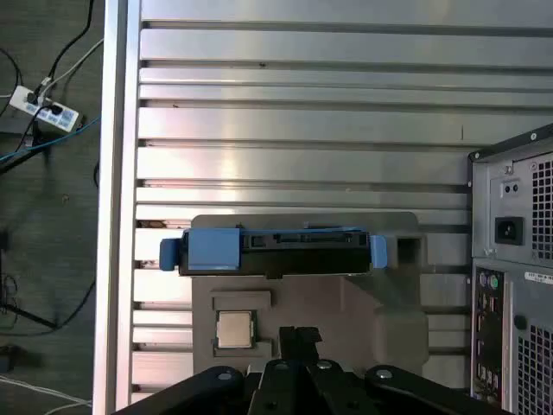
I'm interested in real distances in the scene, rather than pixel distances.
From pixel (x=75, y=392) to pixel (x=424, y=229) it is one hundred thirty-one centimetres.
Measured from the camera, pixel (x=75, y=392) is one hundred sixteen centimetres away.
Between pixel (x=267, y=81) and pixel (x=43, y=170), the nearer to the camera turns out to be pixel (x=267, y=81).
From the camera's viewpoint, the farther of pixel (x=349, y=18) and pixel (x=535, y=271) is pixel (x=349, y=18).
Looking through the camera, pixel (x=424, y=229) is about thirty-four centimetres away.
The z-distance from the camera to pixel (x=473, y=326) is thirty-two centimetres.
